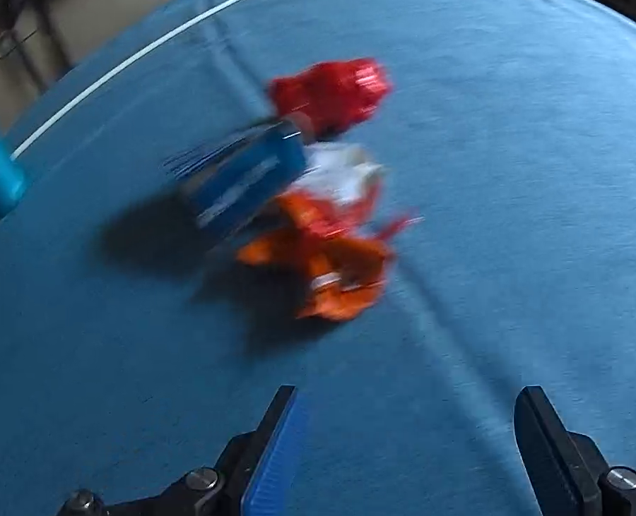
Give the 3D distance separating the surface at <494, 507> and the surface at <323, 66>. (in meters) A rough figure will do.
about 0.26m
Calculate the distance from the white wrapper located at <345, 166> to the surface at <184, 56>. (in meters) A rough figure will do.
about 0.31m
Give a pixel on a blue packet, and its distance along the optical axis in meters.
<246, 177>, 0.23m
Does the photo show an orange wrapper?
yep
